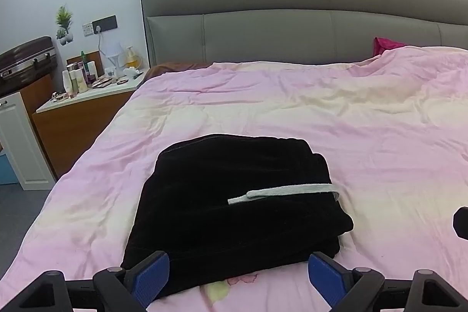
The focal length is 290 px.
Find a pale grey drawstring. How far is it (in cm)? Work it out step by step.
Position in the image: (283, 193)
Edge pixels: (244, 194), (338, 192)
Size in pixels = √((338 - 244)² + (194 - 192)²) = 94 px
Real size ≈ 14.0 cm
Depth = focal length · real size / size in pixels = 290 · 14.0 / 94 = 43.2 cm
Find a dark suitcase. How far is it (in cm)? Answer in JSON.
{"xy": [16, 63], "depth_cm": 116.4}
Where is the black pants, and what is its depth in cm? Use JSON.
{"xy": [232, 207], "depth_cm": 39.7}
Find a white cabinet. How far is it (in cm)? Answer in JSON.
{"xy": [19, 140], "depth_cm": 139.4}
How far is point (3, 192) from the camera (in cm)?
164.9
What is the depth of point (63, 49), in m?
1.48
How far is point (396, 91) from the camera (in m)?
0.78
